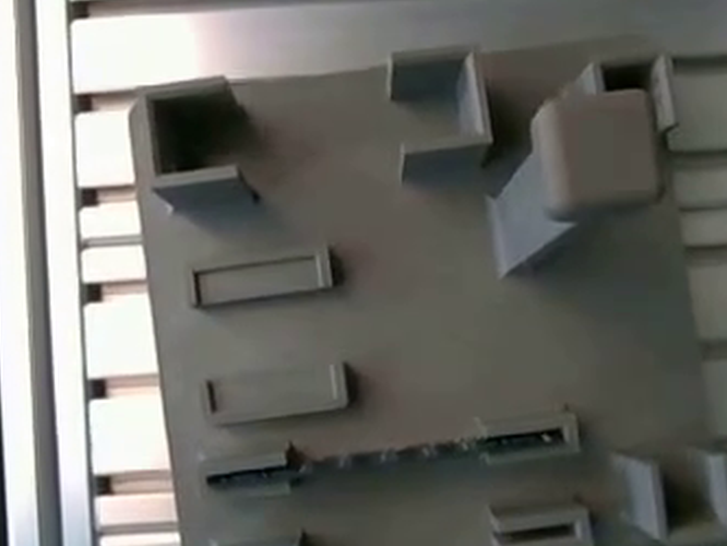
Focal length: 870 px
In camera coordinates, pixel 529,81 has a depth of 357 millimeters.
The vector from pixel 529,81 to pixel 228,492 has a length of 202 millimeters.
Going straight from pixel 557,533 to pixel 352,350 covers 106 millimeters.
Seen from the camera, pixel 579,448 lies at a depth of 342 millimeters.
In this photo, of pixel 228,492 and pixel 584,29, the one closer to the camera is pixel 228,492.
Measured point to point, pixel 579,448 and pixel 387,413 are 78 millimeters apart.
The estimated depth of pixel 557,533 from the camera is 321 millimeters.
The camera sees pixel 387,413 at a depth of 344 millimeters.
